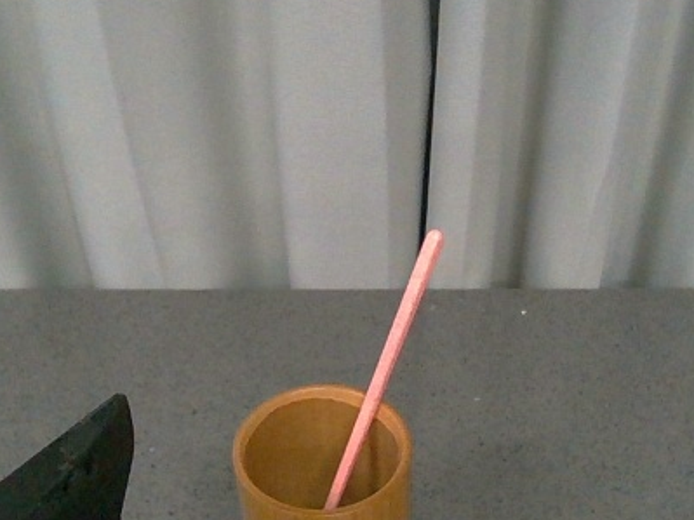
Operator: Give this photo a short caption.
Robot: Pink stick in an orange-brown cup
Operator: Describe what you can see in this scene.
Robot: A round, orange-brown cup stands on a speckled grey surface with a thin pink stick leaning in it. Pale grey curtains hang behind, with a dark gap between them. A dark gripper finger pokes in at the lower left.
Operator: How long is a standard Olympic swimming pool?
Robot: A standard Olympic swimming pool is 50 metres long.
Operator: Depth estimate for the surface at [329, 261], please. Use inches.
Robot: Roughly 25.9in from the viewpoint.
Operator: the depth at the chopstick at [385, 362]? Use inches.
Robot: It's 12.7in away.
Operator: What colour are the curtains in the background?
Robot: Pale grey
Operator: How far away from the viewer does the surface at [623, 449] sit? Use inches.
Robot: Estimated at 18.8in.
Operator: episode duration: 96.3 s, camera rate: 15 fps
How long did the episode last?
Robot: 96.3 s
